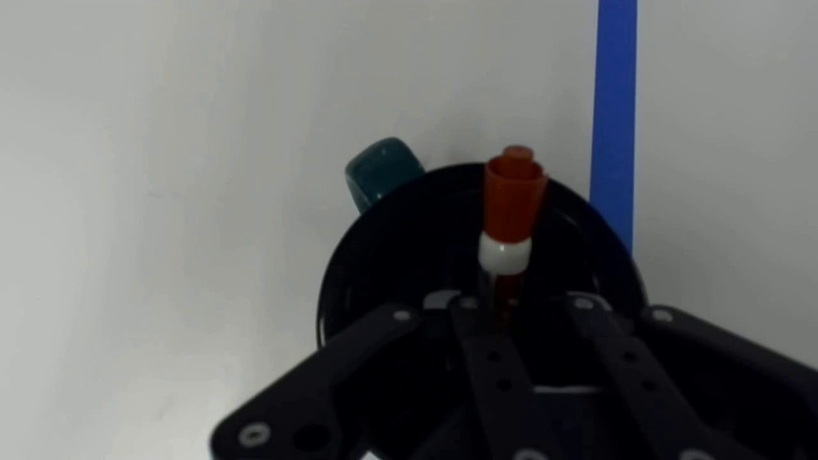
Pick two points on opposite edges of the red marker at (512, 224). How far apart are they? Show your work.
Actual size ≈ 4.9 cm
Edges: (506, 303), (518, 146)
Size in pixels = √((518 − 506)² + (303 − 146)²) = 157 px
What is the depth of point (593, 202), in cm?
24.9
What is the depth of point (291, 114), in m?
0.265
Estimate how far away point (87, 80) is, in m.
0.270
